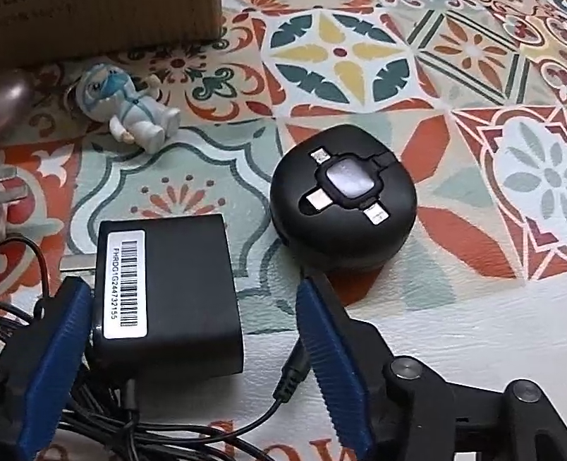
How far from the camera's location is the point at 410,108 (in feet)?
0.68

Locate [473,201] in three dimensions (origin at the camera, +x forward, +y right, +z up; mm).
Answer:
(179, 84, 10)

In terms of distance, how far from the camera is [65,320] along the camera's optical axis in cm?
9.0

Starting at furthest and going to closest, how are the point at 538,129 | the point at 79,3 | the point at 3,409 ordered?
the point at 538,129, the point at 79,3, the point at 3,409

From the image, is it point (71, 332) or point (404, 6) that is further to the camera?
point (404, 6)

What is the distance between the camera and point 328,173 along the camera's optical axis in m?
0.15

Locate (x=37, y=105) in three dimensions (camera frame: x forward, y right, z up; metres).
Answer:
(0.195, -0.129, 0.064)

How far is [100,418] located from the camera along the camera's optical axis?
0.10 meters

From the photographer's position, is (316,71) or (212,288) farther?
(316,71)

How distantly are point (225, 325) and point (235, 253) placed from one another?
4.9 cm

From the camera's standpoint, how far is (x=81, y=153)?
18.1 cm

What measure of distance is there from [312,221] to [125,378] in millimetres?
75

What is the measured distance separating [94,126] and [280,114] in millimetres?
90

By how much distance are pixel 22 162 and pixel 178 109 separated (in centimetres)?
8.1

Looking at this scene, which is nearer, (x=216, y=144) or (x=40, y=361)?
(x=40, y=361)

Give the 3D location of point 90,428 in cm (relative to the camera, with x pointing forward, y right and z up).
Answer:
(10.2, -4.9, -5.6)

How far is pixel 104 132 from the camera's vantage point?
7.38 inches

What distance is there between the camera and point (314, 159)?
153 millimetres

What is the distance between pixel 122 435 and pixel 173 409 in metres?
0.03

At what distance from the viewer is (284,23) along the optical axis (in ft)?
0.79

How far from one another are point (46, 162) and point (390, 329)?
16.3cm

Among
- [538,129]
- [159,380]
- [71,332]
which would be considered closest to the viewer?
[71,332]

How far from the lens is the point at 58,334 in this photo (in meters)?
0.09
